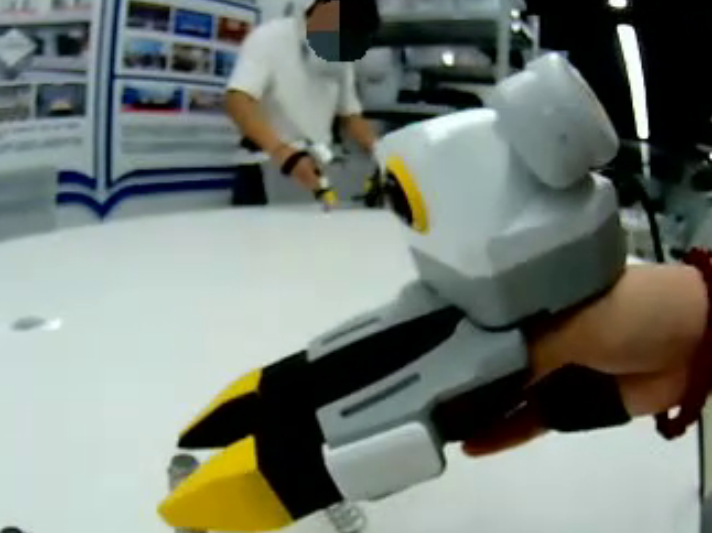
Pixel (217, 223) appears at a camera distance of 108.2 cm.
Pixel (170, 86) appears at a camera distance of 227.5 cm.
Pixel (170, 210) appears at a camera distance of 247.1 cm.
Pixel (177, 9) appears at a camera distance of 217.0 cm.
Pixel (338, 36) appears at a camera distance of 141.6 cm.
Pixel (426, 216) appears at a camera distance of 14.5 cm.
